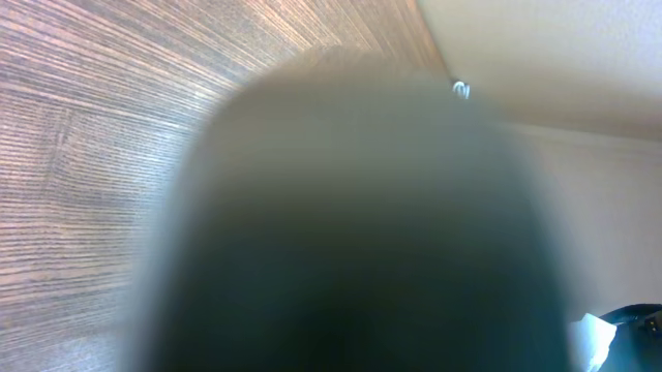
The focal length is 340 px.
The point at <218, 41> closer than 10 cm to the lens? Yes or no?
no
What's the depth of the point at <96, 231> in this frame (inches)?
7.6 in
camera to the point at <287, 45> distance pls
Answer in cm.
28.6 cm
